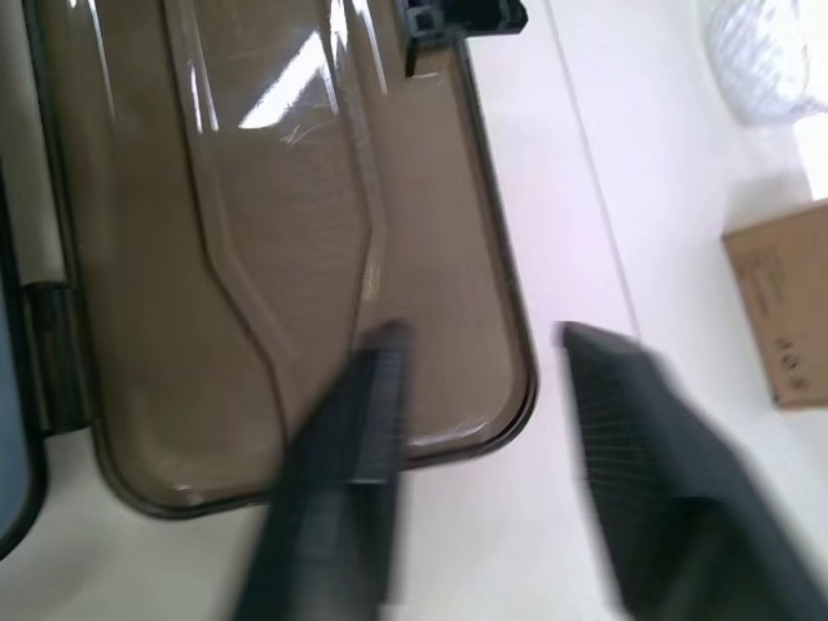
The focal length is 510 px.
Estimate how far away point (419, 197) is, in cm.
13.6
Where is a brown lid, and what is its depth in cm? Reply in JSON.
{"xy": [280, 194], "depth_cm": 14.1}
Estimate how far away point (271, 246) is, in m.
0.14
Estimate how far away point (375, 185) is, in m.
0.13
